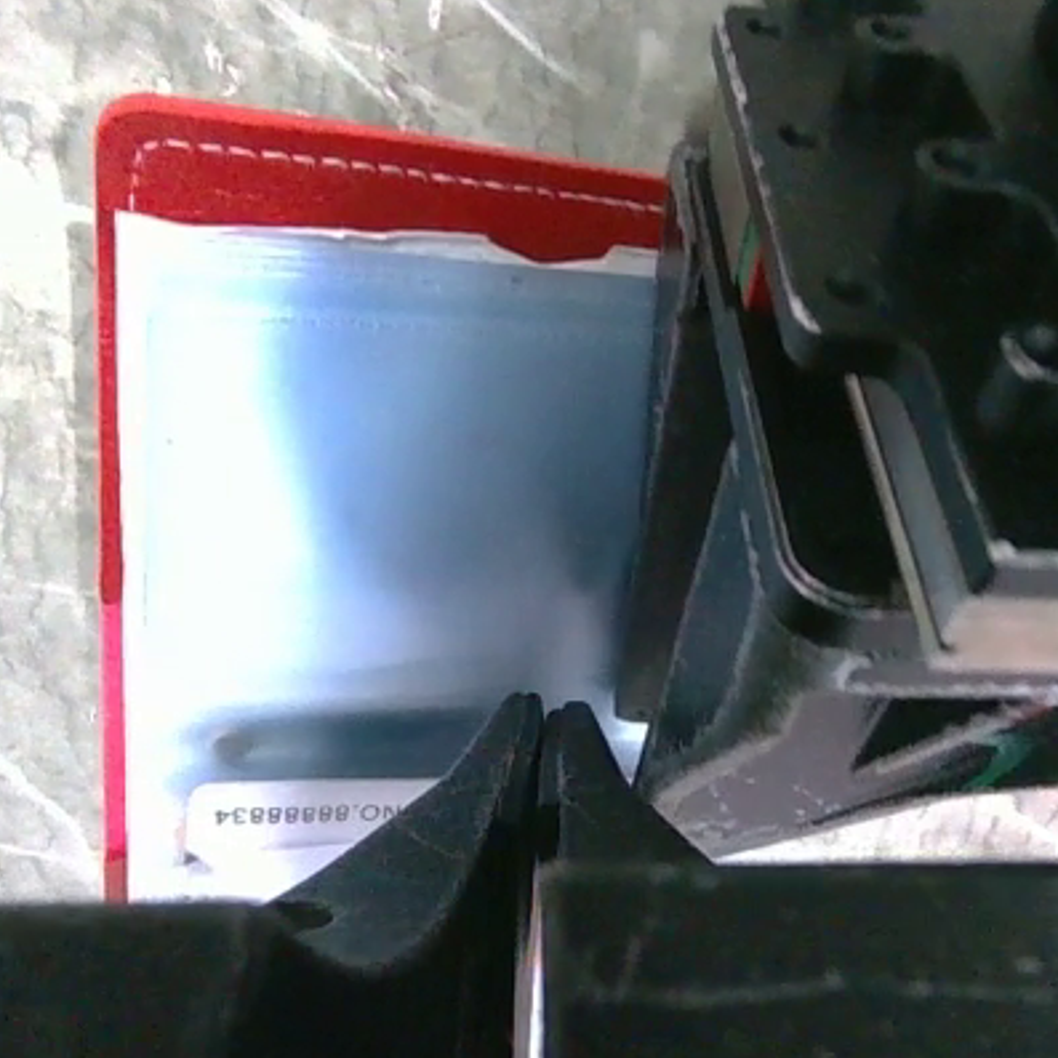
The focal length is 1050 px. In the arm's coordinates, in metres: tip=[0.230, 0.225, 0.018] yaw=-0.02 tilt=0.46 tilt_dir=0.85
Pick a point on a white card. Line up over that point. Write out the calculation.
White card: pixel (289, 811)
Spot straight below the gripper: (558, 689)
Gap right in the image ≈ -0.040 m
Gap up in the image ≈ -0.010 m
Image right, in the arm's axes = (cos(yaw), sin(yaw)) = (cos(-0.02), sin(-0.02)) = (1.000, -0.020)
Image up, in the arm's axes = (-sin(yaw), cos(yaw)) = (0.020, 1.000)
Move = gap right * image right + gap up * image up = -0.040 * (1.000, -0.020) + (-0.010) * (0.020, 1.000) = (-0.040, -0.009) m
Target = tip + move = (0.230, 0.225) + (-0.040, -0.009) = (0.190, 0.216) m
Distance to move = sqrt((-0.040)^2 + (-0.009)^2) = 0.041 m
Already lined up (within 0.02 m)? 0.041 >= 0.02, so no
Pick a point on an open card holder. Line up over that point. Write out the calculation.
Open card holder: pixel (382, 209)
Spot straight below the gripper: (558, 689)
Gap right in the image ≈ -0.019 m
Gap up in the image ≈ 0.068 m
Image right, in the arm's axes = (cos(yaw), sin(yaw)) = (cos(-0.02), sin(-0.02)) = (1.000, -0.020)
Image up, in the arm's axes = (-sin(yaw), cos(yaw)) = (0.020, 1.000)
Move = gap right * image right + gap up * image up = -0.019 * (1.000, -0.020) + 0.068 * (0.020, 1.000) = (-0.018, 0.068) m
Target = tip + move = (0.230, 0.225) + (-0.018, 0.068) = (0.212, 0.293) m
Distance to move = sqrt((-0.018)^2 + 0.068^2) = 0.070 m
Already lined up (within 0.02 m)? 0.070 >= 0.02, so no
